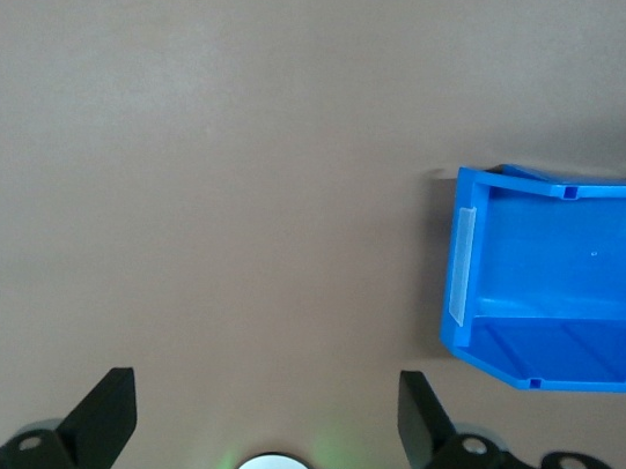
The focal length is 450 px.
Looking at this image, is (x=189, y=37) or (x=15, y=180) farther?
(x=15, y=180)

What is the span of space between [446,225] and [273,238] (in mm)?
235

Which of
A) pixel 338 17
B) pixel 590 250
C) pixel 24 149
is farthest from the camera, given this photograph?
pixel 590 250

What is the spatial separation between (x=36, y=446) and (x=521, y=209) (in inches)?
24.41

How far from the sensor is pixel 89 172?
0.589m

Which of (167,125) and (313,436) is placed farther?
(313,436)

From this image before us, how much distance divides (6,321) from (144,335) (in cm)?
20.9

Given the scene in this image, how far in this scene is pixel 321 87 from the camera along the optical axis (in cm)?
56.5

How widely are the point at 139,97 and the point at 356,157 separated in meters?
0.291

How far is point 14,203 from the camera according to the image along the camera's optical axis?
601 millimetres

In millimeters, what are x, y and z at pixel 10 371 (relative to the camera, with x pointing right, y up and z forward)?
(-468, -212, 671)

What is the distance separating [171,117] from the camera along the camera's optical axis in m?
0.571

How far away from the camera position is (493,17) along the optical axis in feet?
1.791

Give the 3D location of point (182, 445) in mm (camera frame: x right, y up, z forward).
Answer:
(-209, -337, 706)

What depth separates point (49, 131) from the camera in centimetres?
57.5

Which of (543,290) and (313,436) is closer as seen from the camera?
(543,290)

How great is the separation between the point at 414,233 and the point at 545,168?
187mm

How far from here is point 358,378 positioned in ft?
2.217

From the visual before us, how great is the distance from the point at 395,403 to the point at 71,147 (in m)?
0.593

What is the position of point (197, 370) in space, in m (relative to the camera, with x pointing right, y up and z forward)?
(-0.175, -0.205, 0.671)

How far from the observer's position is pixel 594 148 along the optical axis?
1.923 feet

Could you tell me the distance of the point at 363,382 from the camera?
67.8cm

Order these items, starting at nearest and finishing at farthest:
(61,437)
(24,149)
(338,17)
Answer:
(61,437), (338,17), (24,149)
